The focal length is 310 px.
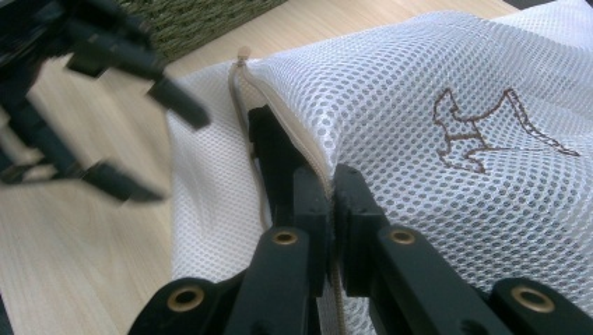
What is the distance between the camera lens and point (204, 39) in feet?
1.055

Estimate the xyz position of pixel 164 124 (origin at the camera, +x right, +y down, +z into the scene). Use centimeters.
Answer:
(-12.0, -3.8, 27.6)

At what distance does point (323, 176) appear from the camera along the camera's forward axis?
0.325ft

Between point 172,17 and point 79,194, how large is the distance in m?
0.178

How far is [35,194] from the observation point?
9.55 inches

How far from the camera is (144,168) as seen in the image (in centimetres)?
25.5

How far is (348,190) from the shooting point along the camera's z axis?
88mm

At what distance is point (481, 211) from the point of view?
0.442 ft

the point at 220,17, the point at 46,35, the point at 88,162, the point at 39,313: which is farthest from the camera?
the point at 220,17

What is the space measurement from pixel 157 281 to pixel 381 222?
19.4 centimetres

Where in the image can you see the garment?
(270, 148)

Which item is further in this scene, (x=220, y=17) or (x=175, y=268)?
(x=220, y=17)

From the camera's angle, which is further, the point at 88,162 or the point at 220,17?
the point at 220,17

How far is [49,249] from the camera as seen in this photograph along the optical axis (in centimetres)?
22.3

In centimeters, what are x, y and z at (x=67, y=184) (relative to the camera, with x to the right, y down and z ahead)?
(-18.7, 1.5, 24.8)

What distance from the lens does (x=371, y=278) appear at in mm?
77

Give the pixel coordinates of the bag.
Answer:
(435, 84)

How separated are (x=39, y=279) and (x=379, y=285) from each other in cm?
25.1

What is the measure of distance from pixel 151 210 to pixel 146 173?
0.110 feet
